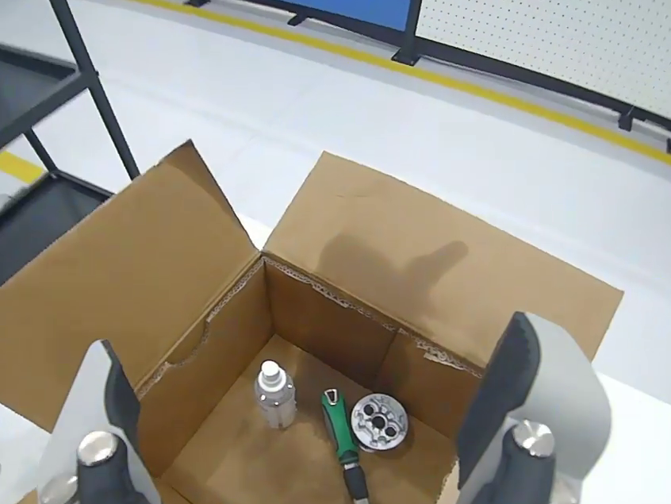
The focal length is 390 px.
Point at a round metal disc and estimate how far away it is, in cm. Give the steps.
Location: (380, 431)
Endpoints: (350, 422), (408, 422)
Apparent size = 408 - 350 = 58 px
Physical size ~ 5.8 cm
Depth = focal length * physical size / apparent size = 390 * 5.8 / 58 = 39.0 cm
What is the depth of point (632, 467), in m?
0.43
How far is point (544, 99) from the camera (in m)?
1.98
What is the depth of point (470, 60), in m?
2.04
